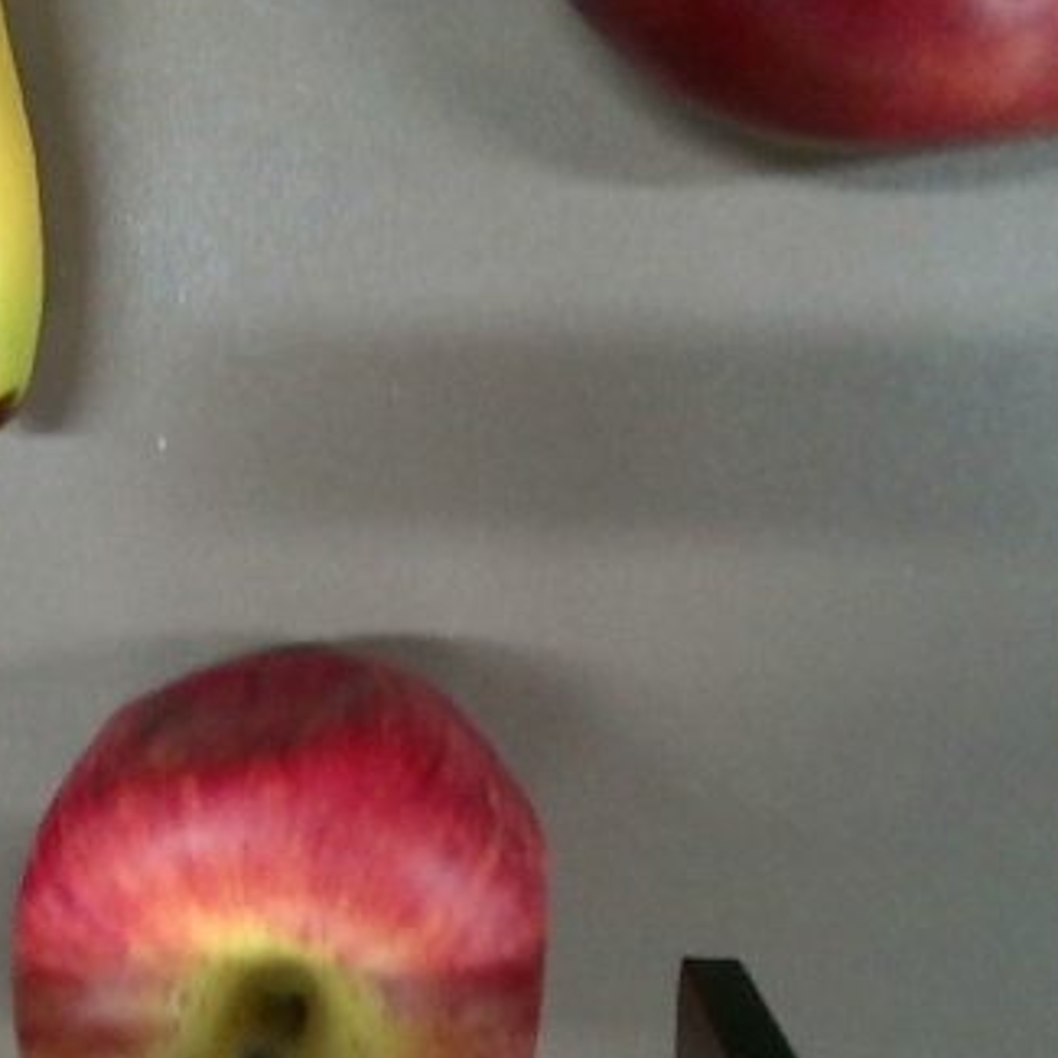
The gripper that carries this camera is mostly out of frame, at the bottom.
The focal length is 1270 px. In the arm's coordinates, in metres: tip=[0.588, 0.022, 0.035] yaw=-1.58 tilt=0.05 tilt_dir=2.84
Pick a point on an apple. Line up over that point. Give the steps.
Apple: at (278, 945)
Spot straight below the gripper: (305, 1028)
Offset right in the picture ~ 0.000 m
Offset up in the picture ~ 0.022 m
Picture right, in the arm's axes = (cos(yaw), sin(yaw)) = (cos(-1.58), sin(-1.58)) = (-0.009, -1.000)
Picture up, in the arm's axes = (-sin(yaw), cos(yaw)) = (1.000, -0.009)
Move = offset right * picture right + offset up * picture up = 0.000 * (-0.009, -1.000) + 0.022 * (1.000, -0.009) = (0.022, 0.000) m
Goal = tip + move = (0.588, 0.022) + (0.022, 0.000) = (0.610, 0.022) m
Distance to move = sqrt(0.022**2 + 0.000**2) = 0.022 m
Lined up already (within 0.02 m)? 0.022 >= 0.02, so no
